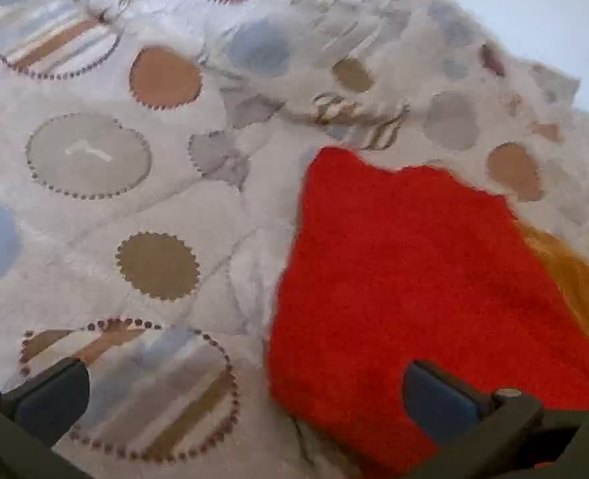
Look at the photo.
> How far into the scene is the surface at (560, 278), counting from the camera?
About 300 mm
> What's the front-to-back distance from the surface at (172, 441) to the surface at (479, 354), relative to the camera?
About 62 mm
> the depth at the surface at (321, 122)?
About 355 mm
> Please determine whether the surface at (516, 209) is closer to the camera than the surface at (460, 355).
No
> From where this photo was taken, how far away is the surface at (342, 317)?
About 208 mm
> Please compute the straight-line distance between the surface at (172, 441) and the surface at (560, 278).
About 267 mm
